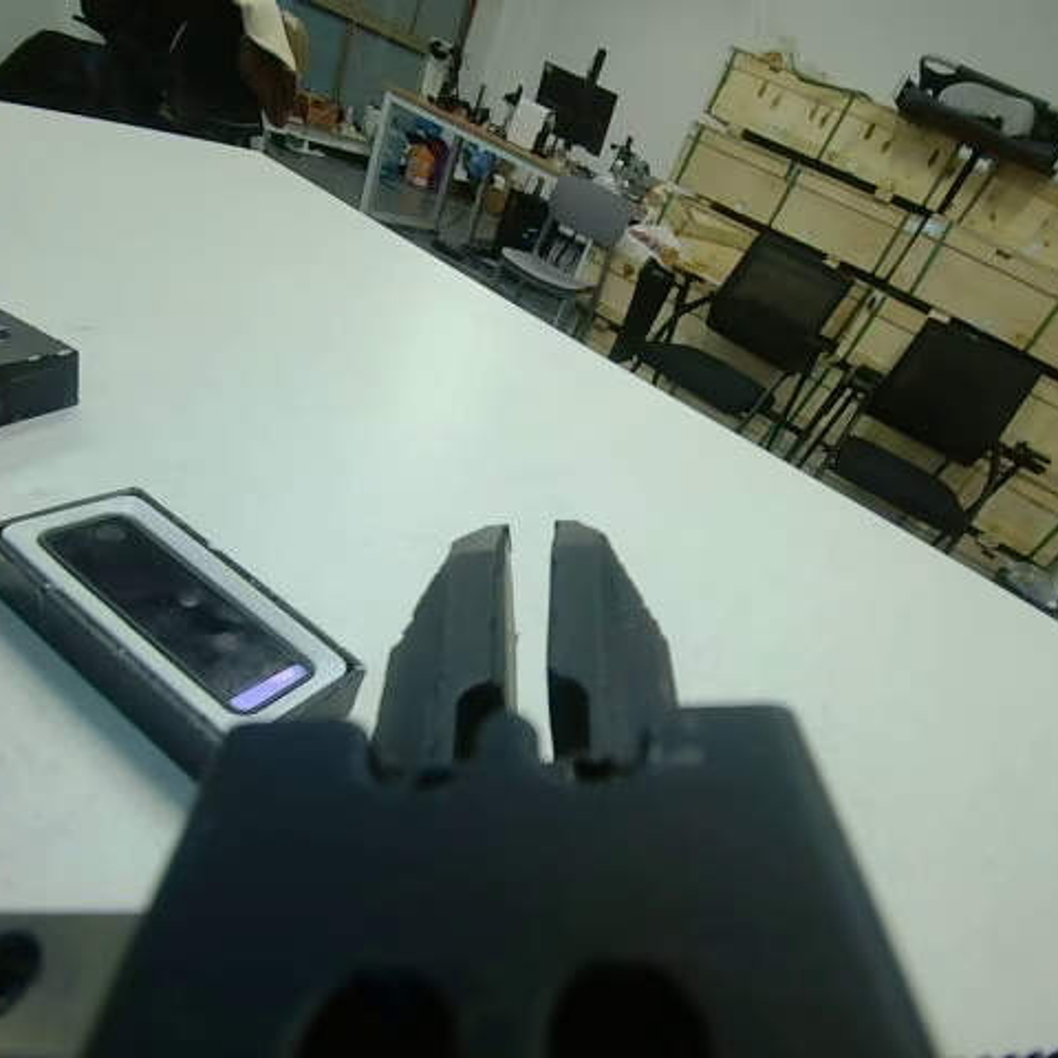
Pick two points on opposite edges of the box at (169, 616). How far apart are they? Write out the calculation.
Actual size ≈ 5.2 cm
Edges: (106, 694), (221, 552)
Size in pixels = sqrt((221 - 106)^2 + (694 - 552)^2) = 183 px
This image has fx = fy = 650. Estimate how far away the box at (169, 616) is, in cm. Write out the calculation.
Depth = focal length * actual size / size in pixels = 650 * 5.2 / 183 = 18.5 cm
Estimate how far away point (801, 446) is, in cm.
241.0
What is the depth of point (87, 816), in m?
0.15
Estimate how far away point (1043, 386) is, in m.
2.11
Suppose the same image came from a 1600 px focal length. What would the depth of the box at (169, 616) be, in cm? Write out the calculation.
Depth = focal length * actual size / size in pixels = 1600 * 5.2 / 183 = 45.5 cm
